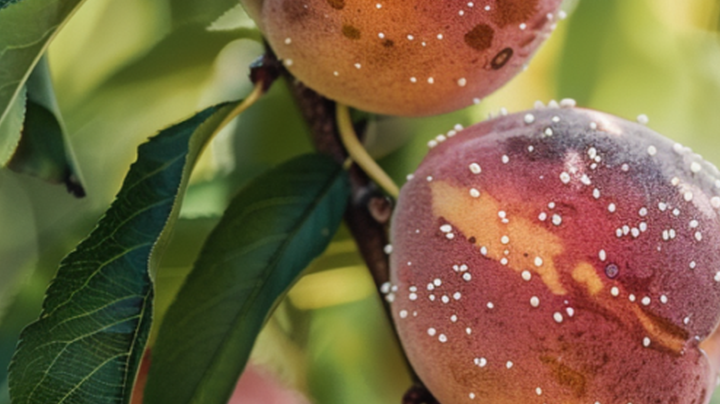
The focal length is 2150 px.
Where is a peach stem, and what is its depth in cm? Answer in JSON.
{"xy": [360, 152], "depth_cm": 41.1}
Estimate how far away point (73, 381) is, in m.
0.359
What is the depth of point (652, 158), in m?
0.376
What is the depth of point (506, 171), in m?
0.373
